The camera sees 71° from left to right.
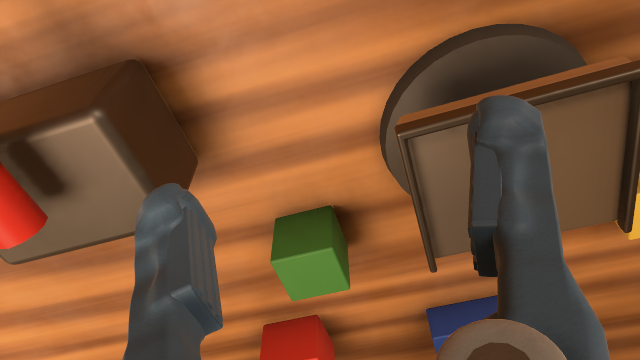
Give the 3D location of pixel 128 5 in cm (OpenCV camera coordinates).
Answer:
(-11.6, -10.5, 27.1)

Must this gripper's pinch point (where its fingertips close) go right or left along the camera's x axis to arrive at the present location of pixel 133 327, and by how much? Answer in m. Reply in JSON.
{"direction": "left", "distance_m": 0.041}

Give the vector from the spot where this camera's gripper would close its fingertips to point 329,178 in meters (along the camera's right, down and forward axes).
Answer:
(0.005, 0.001, 0.228)

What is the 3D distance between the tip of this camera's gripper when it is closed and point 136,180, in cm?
17.3

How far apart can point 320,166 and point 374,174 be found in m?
0.043

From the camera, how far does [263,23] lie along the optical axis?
27.8cm

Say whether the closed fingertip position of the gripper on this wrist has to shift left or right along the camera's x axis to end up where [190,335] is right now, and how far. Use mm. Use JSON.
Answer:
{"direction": "left", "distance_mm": 30}

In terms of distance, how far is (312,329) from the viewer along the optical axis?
0.441 metres

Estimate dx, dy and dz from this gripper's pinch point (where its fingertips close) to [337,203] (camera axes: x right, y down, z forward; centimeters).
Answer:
(1.2, 2.1, 24.4)

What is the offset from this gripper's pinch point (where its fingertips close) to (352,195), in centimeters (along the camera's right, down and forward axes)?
(2.3, 1.4, 23.8)

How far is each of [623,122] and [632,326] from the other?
340mm

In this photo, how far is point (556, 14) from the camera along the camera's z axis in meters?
0.275

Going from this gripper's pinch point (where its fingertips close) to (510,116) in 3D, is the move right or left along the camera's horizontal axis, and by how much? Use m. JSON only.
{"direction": "right", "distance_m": 0.039}

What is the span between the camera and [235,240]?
0.392 metres

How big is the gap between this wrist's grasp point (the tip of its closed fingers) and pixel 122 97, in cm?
18.1

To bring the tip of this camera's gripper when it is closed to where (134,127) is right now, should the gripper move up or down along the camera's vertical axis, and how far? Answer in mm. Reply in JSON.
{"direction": "up", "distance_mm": 29}

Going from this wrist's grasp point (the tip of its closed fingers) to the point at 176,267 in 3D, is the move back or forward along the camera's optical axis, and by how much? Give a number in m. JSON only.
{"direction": "back", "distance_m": 0.024}

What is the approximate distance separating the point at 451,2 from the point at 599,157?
0.124 meters

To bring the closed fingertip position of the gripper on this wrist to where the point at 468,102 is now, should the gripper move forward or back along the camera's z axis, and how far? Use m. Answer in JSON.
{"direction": "forward", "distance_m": 0.113}

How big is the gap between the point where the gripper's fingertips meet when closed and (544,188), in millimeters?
55
